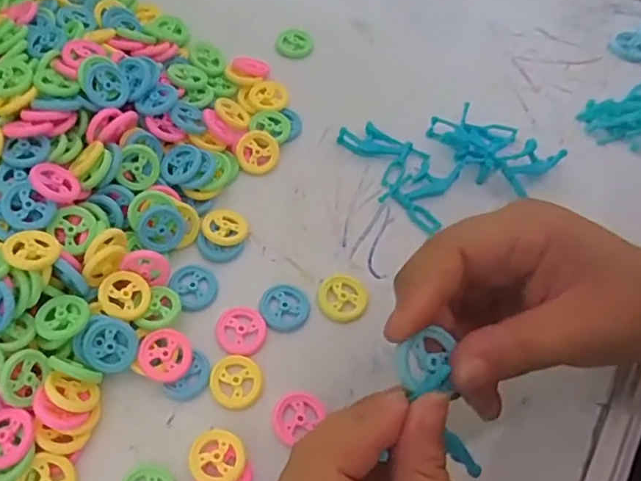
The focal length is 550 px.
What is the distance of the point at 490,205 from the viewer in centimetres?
40.1

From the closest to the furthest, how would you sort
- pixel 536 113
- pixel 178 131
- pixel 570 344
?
1. pixel 570 344
2. pixel 178 131
3. pixel 536 113

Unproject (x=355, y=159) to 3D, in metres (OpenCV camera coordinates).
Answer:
(0.023, -0.058, 0.407)

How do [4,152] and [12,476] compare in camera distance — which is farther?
[4,152]

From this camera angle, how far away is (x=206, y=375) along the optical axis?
30.7 centimetres

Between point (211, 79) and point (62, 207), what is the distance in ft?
0.532

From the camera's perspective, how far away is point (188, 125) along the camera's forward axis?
363 mm

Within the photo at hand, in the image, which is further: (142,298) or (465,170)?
(465,170)

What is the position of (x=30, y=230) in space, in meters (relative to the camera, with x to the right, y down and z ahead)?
(-0.164, -0.006, 0.290)

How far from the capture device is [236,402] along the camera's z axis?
11.95 inches

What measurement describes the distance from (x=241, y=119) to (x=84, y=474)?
0.257 metres

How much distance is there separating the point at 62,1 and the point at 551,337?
0.410 m

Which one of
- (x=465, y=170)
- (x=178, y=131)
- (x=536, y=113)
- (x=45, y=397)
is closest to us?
(x=45, y=397)

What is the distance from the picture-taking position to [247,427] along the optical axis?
30.0 cm

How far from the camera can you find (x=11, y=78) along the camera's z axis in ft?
1.068

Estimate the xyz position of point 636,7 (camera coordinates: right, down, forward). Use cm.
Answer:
(26.7, -20.1, 52.8)

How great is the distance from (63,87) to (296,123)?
0.163m

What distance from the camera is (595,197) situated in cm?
41.7

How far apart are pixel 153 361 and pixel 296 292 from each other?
0.317ft

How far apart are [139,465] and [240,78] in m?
0.279

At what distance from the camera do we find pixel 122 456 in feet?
0.914

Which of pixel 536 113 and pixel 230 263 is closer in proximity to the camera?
pixel 230 263

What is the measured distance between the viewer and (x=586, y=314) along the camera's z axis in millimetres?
234
